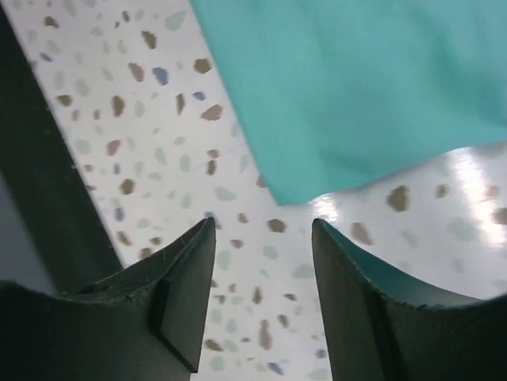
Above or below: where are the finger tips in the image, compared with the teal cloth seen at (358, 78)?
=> Below.
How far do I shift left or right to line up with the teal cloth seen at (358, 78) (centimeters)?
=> 6.5 centimetres to the right.
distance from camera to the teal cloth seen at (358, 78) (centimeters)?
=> About 23.1 centimetres.
